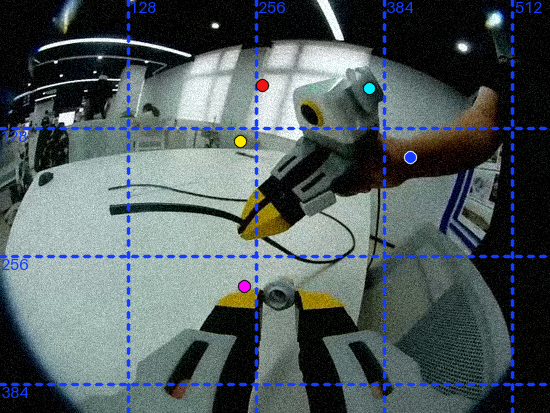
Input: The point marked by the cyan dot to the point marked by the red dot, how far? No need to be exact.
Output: 3.2 m
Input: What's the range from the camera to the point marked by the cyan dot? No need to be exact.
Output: 0.1 m
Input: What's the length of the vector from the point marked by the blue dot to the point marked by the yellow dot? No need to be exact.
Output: 1.9 m
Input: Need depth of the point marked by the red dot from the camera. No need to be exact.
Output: 2.6 m
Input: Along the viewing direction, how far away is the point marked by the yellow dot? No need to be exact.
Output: 1.8 m
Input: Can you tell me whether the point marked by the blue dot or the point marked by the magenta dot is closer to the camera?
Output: the point marked by the blue dot
